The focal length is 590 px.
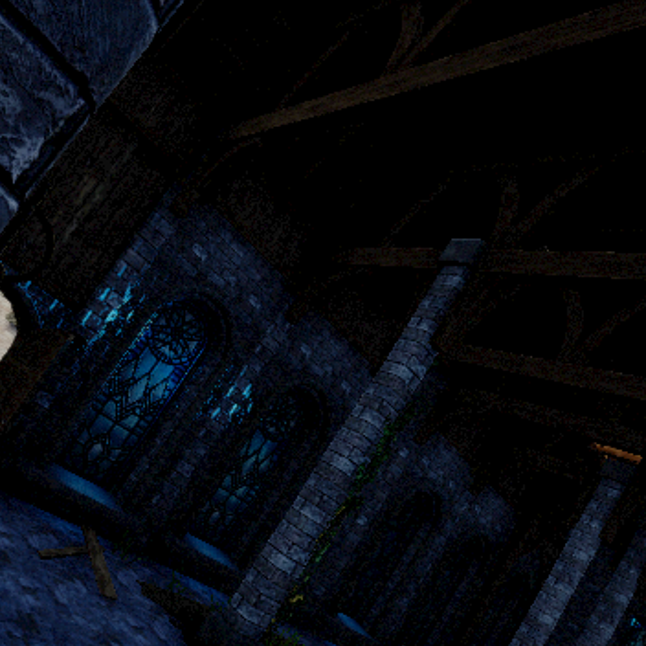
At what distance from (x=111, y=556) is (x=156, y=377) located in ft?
10.8

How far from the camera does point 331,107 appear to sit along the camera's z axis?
7.89m

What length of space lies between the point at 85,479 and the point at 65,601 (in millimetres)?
4054

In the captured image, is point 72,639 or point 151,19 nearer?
point 151,19

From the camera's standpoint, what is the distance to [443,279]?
9.12m

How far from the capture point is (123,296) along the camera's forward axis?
969 cm

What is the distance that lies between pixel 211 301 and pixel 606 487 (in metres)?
9.93

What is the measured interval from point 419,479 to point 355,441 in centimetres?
735

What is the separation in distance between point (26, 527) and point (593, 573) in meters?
19.0

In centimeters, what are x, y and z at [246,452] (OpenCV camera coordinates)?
(-161, 278, 1200)

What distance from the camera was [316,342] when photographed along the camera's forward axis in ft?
40.3

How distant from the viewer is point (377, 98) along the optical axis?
23.5ft

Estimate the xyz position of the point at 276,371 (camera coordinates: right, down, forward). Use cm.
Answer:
(-96, 106, 1175)

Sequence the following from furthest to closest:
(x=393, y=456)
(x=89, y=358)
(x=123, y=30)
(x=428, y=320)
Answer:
(x=393, y=456)
(x=89, y=358)
(x=428, y=320)
(x=123, y=30)

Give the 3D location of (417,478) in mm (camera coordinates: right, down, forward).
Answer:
(2405, 4048, 14717)

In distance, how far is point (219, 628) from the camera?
23.9 feet

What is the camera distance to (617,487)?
526 inches

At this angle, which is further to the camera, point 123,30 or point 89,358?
point 89,358

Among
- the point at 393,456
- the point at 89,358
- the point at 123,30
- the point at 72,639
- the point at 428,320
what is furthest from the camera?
the point at 393,456

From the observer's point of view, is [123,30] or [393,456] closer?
[123,30]

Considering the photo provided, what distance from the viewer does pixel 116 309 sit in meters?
9.64

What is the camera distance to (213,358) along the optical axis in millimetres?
10862

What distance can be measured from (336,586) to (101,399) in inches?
293
